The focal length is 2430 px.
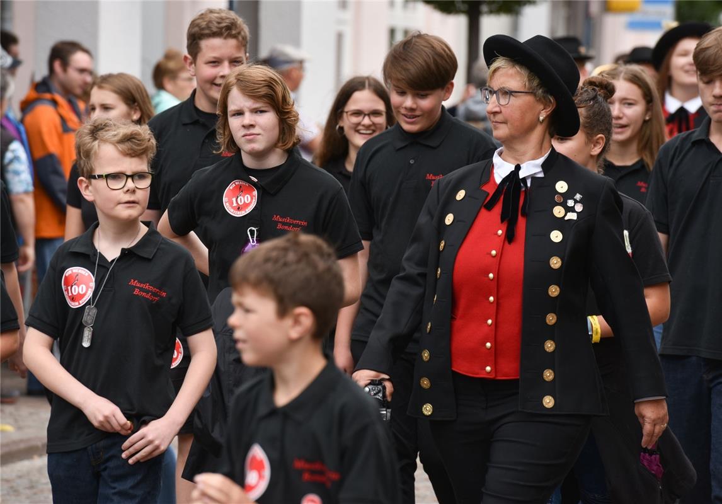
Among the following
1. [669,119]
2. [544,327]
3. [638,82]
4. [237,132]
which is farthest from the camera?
[669,119]

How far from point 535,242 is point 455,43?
43671 millimetres

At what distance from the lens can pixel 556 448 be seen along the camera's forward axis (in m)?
7.96

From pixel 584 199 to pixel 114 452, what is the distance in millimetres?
1825

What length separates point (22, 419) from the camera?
16.7m

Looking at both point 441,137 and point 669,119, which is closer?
point 441,137

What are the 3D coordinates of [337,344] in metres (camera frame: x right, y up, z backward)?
(-0.11, -0.42, -10.89)

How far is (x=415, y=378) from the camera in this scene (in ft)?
27.6

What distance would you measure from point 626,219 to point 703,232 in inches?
51.1

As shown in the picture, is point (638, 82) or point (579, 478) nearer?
point (579, 478)

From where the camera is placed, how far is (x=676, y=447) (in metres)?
9.13

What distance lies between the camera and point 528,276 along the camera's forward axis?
7.98 metres

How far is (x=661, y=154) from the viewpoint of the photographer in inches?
439

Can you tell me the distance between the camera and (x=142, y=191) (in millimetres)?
8748

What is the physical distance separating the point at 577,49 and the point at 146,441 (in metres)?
12.3

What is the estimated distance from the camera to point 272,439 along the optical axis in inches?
243

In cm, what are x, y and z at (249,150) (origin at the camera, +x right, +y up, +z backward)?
(-43, 39, -937)

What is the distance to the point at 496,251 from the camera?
8.08 metres

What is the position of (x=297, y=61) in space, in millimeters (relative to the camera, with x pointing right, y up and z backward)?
(-537, 1616, -20599)

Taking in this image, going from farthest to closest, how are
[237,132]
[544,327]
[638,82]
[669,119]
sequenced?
[669,119]
[638,82]
[237,132]
[544,327]

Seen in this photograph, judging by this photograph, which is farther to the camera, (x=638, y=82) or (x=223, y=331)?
(x=638, y=82)

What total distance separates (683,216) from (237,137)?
2289 mm

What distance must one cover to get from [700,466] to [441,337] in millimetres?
2817
